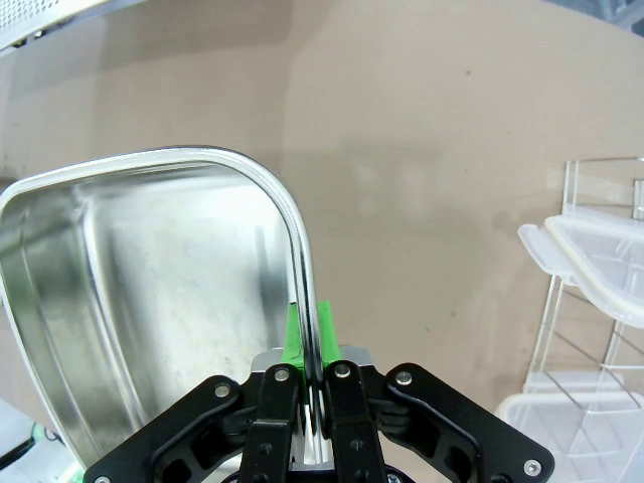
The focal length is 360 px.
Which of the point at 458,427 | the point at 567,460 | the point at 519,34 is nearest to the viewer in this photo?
the point at 458,427

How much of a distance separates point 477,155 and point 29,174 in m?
0.515

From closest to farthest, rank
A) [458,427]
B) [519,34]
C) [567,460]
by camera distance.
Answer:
[458,427], [519,34], [567,460]

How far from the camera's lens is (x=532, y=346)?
0.966ft

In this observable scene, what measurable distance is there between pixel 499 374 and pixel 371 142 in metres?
0.242

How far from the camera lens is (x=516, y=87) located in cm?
26.8

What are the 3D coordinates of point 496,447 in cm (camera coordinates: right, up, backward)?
(4.2, -4.8, -7.3)

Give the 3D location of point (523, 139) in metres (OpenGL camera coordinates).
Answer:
(0.173, 0.094, -0.274)

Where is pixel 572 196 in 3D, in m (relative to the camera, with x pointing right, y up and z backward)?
(0.222, 0.046, -0.272)

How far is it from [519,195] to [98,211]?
32.5cm

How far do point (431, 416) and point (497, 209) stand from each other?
24.2cm

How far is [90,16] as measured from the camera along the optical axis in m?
0.319

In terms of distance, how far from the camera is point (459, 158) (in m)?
0.286

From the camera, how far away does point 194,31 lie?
11.95 inches

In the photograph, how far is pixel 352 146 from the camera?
298 millimetres

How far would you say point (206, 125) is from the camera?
31.5 centimetres

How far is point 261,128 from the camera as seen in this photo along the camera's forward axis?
1.010ft

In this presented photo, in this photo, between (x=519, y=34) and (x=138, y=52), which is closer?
(x=519, y=34)

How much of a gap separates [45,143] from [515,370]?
58.3 cm

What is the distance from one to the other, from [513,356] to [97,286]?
35.2cm

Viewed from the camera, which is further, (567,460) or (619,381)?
(567,460)

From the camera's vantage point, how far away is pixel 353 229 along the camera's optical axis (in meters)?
0.307

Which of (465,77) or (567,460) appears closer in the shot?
(465,77)
